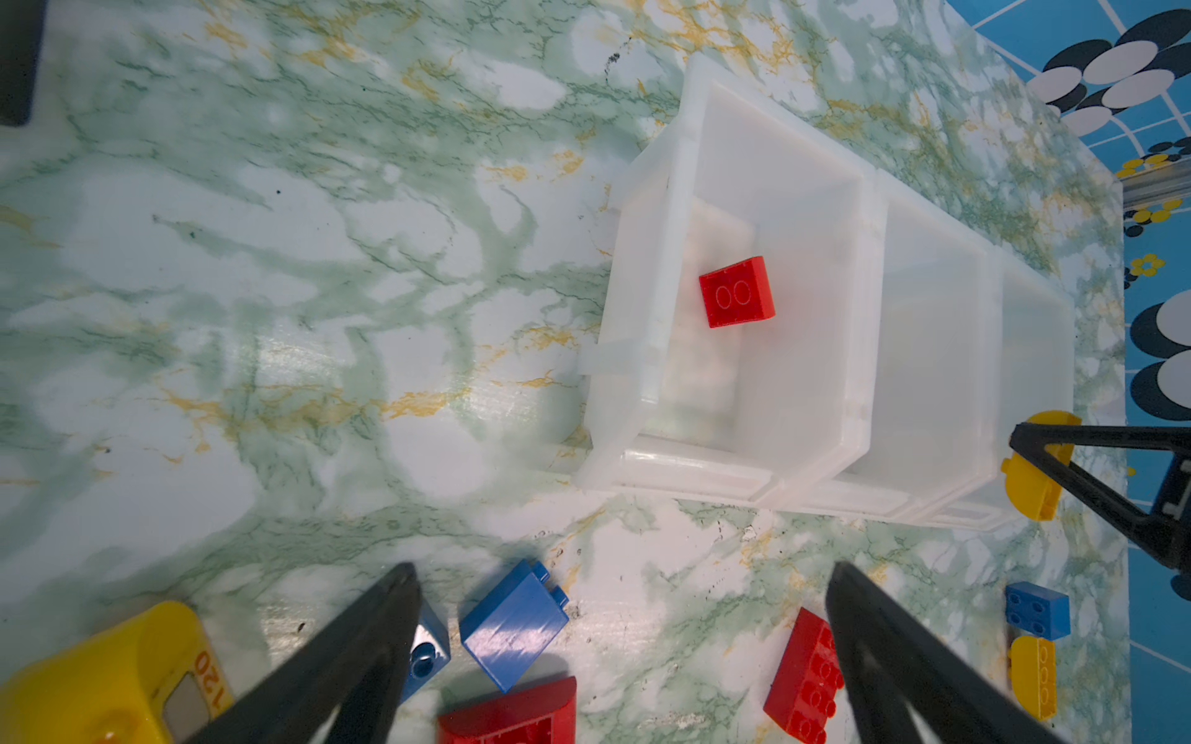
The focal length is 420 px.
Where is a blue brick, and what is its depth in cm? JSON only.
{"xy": [518, 618], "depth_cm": 19.1}
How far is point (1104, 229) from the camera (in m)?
0.57
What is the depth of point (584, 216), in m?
0.23
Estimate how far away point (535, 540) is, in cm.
21.2
